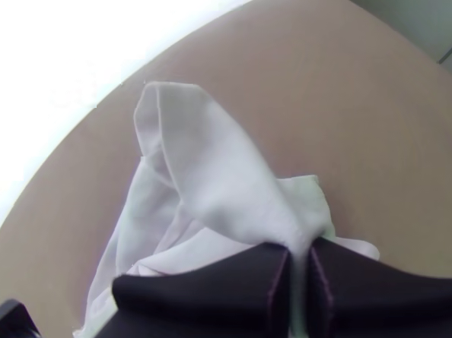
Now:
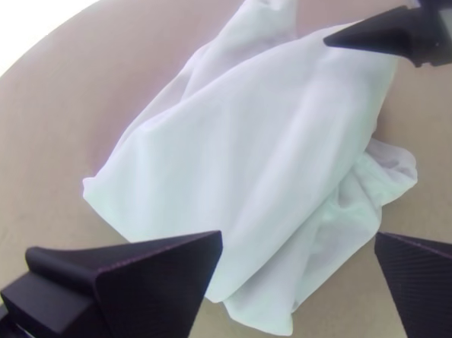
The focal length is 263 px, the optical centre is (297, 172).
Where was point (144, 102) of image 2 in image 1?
[99, 260]
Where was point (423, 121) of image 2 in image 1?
[399, 182]
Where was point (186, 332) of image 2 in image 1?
on the gripper
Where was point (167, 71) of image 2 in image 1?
[109, 227]
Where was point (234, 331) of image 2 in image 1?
out of view
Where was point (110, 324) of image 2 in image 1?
on the gripper
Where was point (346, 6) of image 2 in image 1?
[281, 79]
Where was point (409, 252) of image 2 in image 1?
on the gripper
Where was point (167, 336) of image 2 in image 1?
on the gripper
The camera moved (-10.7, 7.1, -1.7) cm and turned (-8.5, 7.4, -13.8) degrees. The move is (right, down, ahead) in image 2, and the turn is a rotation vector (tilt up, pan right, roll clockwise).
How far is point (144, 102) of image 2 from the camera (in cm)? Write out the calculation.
In image 1: (99, 260)
Lens distortion: too large to triangulate
Estimated depth ≈ 20.0 cm
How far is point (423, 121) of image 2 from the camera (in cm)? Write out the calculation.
In image 1: (399, 182)
Lens distortion: too large to triangulate
Estimated depth ≈ 38.5 cm
